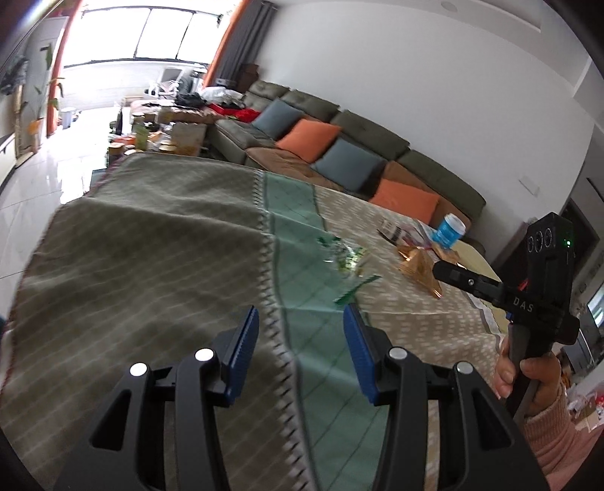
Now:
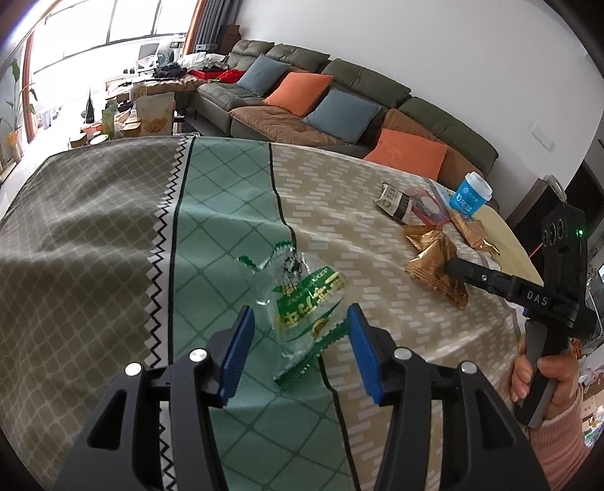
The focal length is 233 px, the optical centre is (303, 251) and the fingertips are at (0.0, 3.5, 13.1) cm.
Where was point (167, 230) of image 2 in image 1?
[268, 222]
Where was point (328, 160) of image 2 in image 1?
[349, 200]
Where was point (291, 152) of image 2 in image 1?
[326, 192]
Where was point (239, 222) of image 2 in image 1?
[307, 226]
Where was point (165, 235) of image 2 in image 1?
[267, 225]
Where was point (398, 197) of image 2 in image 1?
[393, 228]
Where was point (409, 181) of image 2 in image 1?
[401, 220]
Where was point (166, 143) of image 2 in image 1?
[245, 171]
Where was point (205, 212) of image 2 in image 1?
[287, 218]
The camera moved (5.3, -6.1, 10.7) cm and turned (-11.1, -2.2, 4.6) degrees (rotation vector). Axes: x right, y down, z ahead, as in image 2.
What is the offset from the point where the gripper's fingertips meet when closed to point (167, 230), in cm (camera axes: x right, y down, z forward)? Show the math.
In image 1: (268, 222)
Lens distortion: too large to triangulate
Depth ≈ 12.9 cm
Right of the camera ≈ -8.6 cm
Down from the camera ≈ -1.3 cm
From the fingertips = (right, down, depth) - fingertips = (-8.6, -1.3, 12.9) - (0.0, 3.5, 13.1) = (-8.6, -4.8, -0.2) cm
Between the fingers? no
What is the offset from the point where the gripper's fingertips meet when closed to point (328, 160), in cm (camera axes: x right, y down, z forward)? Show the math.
In image 1: (349, 200)
Lens distortion: small
With the camera's turn undone = (349, 200) rotated by (11.1, 2.2, -4.6) degrees = (355, 145)
Parallax in x = 355 - 328 = 27 px
Pixels from centre = 355 - 303 = 52 px
Depth = (focal length × move right - pixels from centre × move ahead) / parallax = (233 × 5.3 - 52 × 10.7) / 27 = (1234.9 - 556.4) / 27 = 678.5 / 27 = 25.1 cm
Right of the camera ≈ 2.8 cm
Down from the camera ≈ -10.3 cm
From the fingertips = (right, down, depth) - fingertips = (2.8, -10.3, 25.1) - (0.0, 3.5, 13.1) = (2.8, -13.8, 12.0) cm
Between the fingers? no
